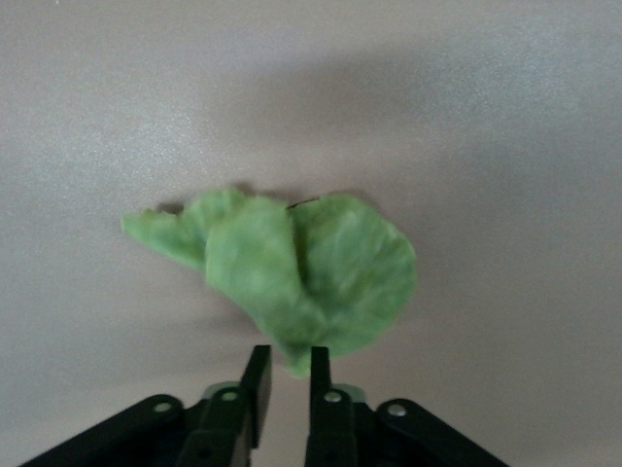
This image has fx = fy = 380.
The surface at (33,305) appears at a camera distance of 0.19 meters.
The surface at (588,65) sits 0.17 meters from the camera.
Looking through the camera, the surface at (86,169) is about 0.17 meters away.
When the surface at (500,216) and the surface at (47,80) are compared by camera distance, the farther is the surface at (500,216).
